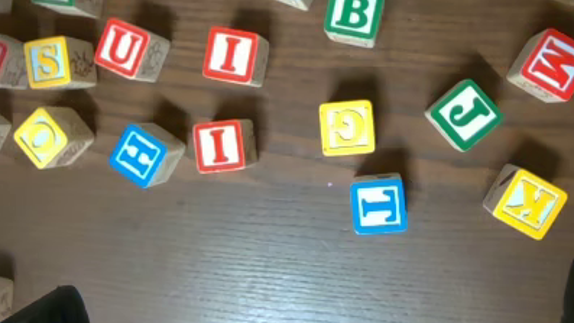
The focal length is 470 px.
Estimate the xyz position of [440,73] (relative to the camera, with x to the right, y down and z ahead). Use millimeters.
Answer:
(95, -55, 283)

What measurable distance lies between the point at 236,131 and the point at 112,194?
11.4cm

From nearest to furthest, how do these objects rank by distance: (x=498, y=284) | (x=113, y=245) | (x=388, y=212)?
(x=388, y=212), (x=498, y=284), (x=113, y=245)

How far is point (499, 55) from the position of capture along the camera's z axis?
27.5cm

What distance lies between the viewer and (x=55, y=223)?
1.138 feet

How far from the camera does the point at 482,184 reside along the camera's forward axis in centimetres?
28.4

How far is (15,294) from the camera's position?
0.359 m

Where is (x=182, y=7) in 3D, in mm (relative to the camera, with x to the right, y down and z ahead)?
(-69, -103, 313)

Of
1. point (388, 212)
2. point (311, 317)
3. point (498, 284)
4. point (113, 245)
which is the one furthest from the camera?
point (113, 245)

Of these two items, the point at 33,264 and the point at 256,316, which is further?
the point at 33,264

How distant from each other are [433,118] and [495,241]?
0.091m

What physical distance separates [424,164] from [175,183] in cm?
16.6

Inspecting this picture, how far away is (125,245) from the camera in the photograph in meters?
0.337

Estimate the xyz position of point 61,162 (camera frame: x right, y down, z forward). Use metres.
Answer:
(-0.152, 0.001, 0.325)

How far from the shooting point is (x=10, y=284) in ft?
1.165

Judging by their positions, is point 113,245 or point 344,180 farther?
point 113,245

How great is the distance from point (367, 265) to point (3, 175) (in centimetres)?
27.0

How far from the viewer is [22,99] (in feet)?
1.125

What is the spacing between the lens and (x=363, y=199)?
0.270 m

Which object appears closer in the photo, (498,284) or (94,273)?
(498,284)

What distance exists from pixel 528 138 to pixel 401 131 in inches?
3.00

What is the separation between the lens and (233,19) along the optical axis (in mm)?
306

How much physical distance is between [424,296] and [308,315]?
0.251 feet
